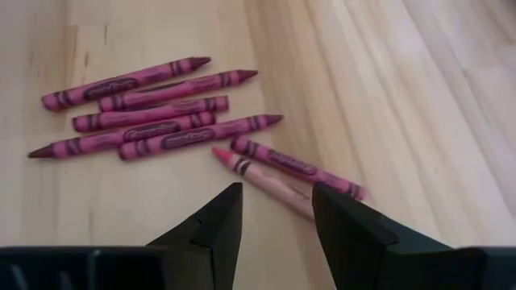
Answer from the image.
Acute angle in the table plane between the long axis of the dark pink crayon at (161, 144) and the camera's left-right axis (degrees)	19°
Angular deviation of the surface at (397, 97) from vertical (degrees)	90°
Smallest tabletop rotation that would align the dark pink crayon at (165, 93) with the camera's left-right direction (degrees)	21°
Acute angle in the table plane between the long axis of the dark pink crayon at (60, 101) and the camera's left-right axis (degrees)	27°
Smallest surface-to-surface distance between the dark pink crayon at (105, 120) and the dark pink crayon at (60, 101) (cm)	0.9 cm
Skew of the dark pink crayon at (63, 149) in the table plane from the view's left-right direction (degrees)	19°
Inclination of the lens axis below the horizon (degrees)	66°
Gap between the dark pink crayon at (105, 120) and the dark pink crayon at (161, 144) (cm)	0.9 cm
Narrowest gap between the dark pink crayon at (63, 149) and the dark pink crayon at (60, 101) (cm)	1.9 cm
